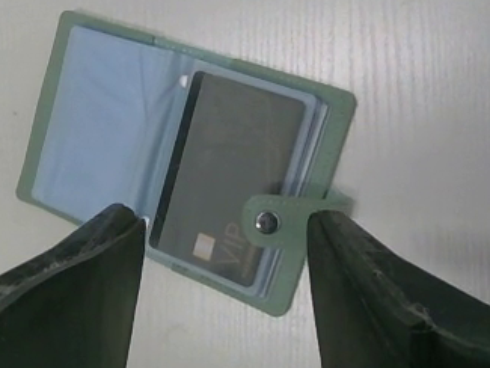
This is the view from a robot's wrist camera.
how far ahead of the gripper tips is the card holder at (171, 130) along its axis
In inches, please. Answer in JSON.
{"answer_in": 4.0}
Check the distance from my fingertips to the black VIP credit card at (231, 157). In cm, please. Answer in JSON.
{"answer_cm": 11.5}
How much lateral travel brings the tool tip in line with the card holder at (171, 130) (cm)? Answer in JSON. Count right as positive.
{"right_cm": -2.7}
